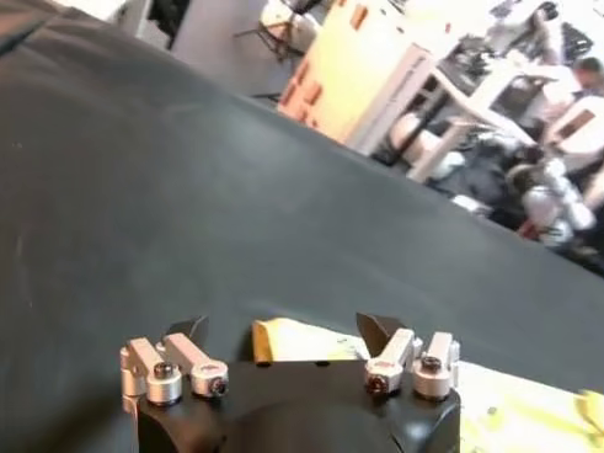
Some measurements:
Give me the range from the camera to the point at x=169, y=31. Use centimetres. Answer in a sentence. The point at x=169, y=31 has a depth from the camera of 173.0 centimetres.
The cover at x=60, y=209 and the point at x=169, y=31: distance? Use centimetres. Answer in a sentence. The direct distance between the cover at x=60, y=209 and the point at x=169, y=31 works out to 174.5 centimetres.
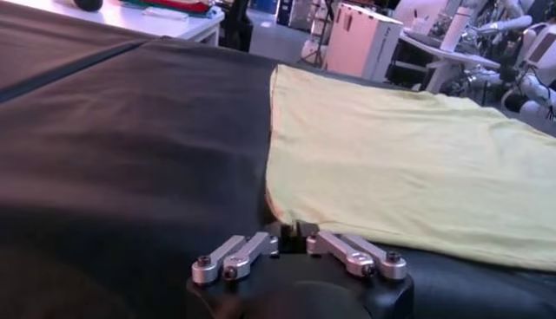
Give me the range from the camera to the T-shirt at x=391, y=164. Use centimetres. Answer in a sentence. The T-shirt at x=391, y=164 has a depth from the camera of 37.2 centimetres.
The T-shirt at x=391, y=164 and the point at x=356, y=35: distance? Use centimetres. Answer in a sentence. The direct distance between the T-shirt at x=391, y=164 and the point at x=356, y=35 works out to 120.7 centimetres.
